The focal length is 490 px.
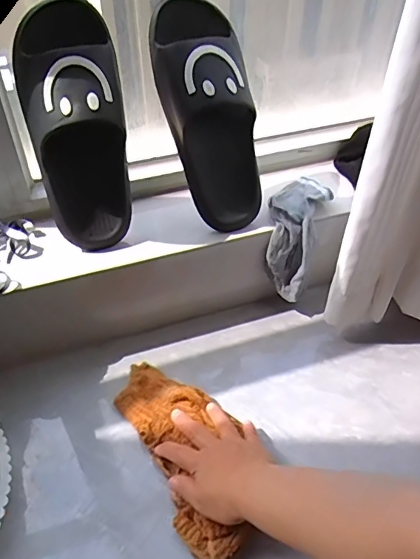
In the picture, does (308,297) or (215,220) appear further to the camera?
(308,297)

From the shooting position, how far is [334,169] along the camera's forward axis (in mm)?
697

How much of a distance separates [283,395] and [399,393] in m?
0.14

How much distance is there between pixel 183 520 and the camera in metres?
0.48

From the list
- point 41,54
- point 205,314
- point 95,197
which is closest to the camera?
point 41,54

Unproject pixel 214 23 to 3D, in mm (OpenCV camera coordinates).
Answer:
(6, -300, 558)

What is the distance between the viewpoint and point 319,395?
1.956 feet

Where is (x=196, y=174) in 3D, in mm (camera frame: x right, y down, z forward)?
(-17, -129, 592)

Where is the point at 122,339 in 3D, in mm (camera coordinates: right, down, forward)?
(-124, 84, 684)

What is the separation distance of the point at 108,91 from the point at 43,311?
11.91 inches

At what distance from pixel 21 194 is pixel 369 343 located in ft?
1.65

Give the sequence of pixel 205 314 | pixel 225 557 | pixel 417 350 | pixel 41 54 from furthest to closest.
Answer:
pixel 205 314 > pixel 417 350 > pixel 41 54 > pixel 225 557

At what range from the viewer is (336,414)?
22.68 inches

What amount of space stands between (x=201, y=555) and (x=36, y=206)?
46.1 cm

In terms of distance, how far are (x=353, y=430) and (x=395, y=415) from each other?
0.181ft

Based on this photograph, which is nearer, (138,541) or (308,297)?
(138,541)

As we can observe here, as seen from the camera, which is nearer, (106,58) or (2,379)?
(106,58)

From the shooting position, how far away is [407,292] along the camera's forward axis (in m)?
0.62

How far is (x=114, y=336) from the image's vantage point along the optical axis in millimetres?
682

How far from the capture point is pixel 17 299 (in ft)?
2.08

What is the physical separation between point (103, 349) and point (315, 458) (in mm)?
311

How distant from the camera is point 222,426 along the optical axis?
1.746 ft

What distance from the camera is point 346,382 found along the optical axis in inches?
23.88
